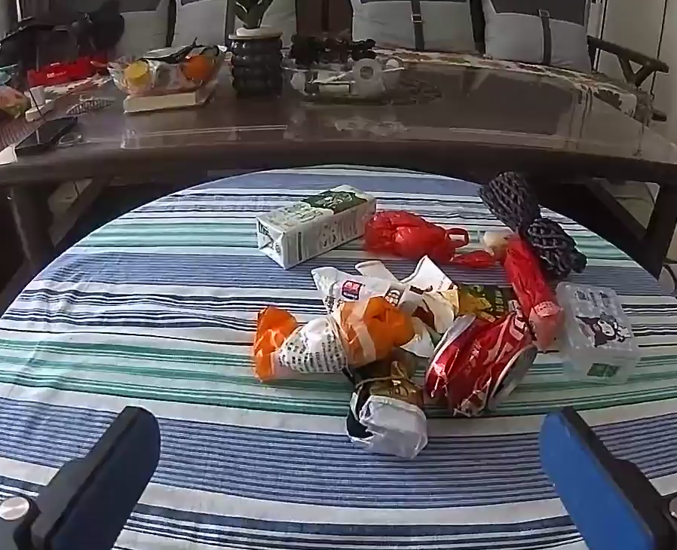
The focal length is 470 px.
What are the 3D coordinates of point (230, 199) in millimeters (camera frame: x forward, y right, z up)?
(547, -131, 92)

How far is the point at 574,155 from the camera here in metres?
0.640

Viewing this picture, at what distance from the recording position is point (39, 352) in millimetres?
320

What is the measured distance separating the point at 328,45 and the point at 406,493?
0.781 metres

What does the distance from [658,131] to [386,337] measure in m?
3.162

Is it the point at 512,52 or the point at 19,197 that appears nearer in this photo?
the point at 19,197

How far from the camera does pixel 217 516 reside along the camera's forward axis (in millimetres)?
228

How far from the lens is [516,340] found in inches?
11.09

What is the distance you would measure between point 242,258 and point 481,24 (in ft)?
6.488

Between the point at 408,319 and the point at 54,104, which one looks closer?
the point at 408,319

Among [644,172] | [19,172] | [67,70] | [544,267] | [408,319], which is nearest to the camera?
[408,319]

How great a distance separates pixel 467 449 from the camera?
26.8 centimetres

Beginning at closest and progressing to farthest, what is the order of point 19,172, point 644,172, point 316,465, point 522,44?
point 316,465, point 19,172, point 644,172, point 522,44

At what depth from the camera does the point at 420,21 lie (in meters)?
1.769

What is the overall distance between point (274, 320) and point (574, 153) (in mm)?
569

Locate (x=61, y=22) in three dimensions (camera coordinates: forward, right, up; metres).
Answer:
(1.441, -1.143, 1.032)

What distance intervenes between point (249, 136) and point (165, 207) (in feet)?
0.595

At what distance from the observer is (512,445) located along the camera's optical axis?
0.882ft

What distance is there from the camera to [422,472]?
256 millimetres

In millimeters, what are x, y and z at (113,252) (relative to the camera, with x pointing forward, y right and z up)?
(447, -237, 24)

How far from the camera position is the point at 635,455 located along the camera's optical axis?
0.252 metres

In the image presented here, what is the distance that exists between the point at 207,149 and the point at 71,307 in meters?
0.325

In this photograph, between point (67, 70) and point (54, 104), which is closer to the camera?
point (54, 104)
